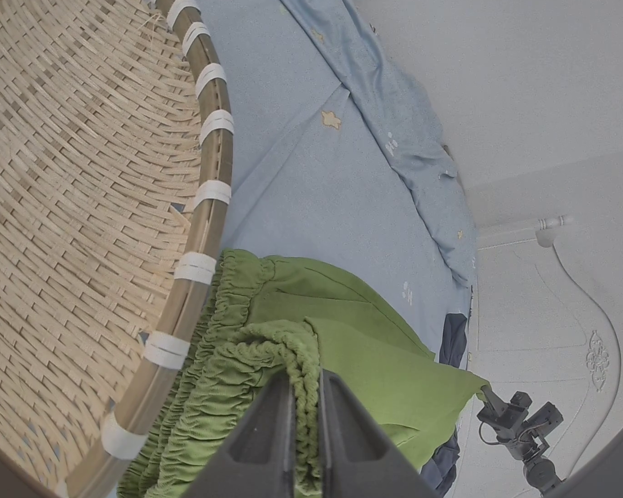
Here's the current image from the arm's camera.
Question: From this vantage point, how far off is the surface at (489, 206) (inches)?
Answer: Around 50.0 inches.

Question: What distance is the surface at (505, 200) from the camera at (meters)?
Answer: The camera is 1.214 meters from the surface at (505, 200).

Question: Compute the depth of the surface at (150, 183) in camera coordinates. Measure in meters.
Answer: Around 0.101 meters.

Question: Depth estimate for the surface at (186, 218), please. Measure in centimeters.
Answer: The depth is 9.3 centimeters.

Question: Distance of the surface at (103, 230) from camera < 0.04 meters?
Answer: nope

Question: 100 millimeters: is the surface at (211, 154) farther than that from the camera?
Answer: nope

